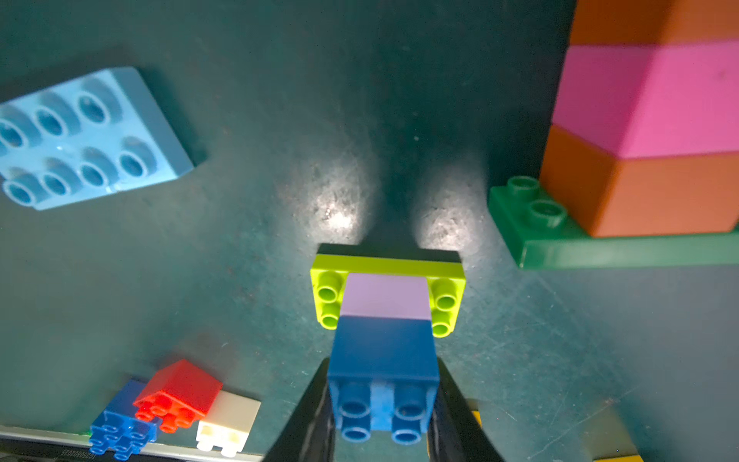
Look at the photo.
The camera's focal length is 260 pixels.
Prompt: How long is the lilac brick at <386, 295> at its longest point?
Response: 3.0 cm

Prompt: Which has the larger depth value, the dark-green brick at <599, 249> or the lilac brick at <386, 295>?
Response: the lilac brick

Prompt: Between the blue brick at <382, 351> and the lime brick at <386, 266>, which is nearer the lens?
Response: the blue brick

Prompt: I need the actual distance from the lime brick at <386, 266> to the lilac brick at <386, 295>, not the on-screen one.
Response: 1.7 cm

